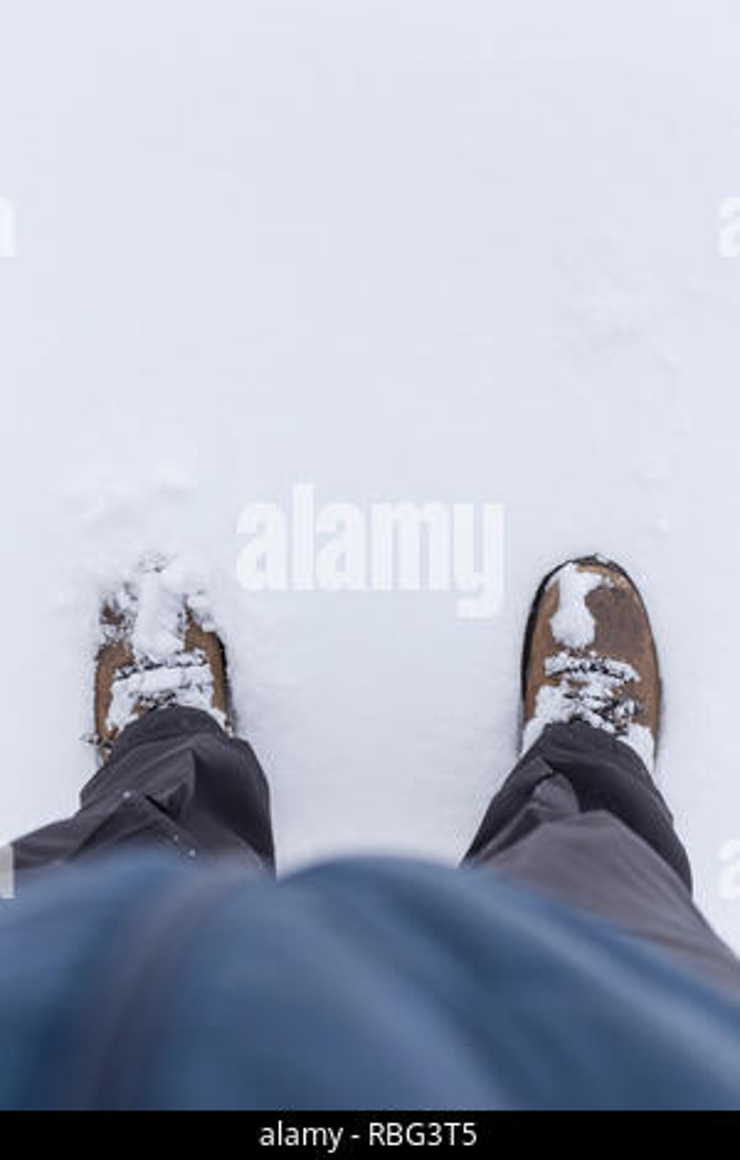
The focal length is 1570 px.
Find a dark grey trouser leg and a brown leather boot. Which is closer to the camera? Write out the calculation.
Dark grey trouser leg: at (166, 798), depth ≈ 101.1 cm
Brown leather boot: at (593, 657), depth ≈ 123.4 cm
Compare the depths: 101.1 < 123.4
Answer: dark grey trouser leg
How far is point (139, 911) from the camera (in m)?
0.692
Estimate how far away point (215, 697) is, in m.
1.207
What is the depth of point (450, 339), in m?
1.226
